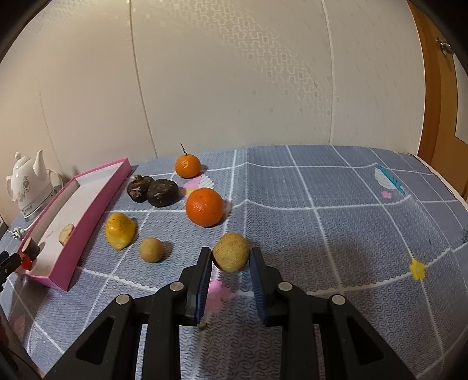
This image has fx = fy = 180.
Let's figure out how wide the small tan round fruit near <231, 250> is.
(A) 22 mm
(B) 10 mm
-> A
Which is at a greater distance from the camera, the yellow fruit near <120, 229> or the small tan round fruit near <231, 250>?
(A) the yellow fruit
(B) the small tan round fruit
-> A
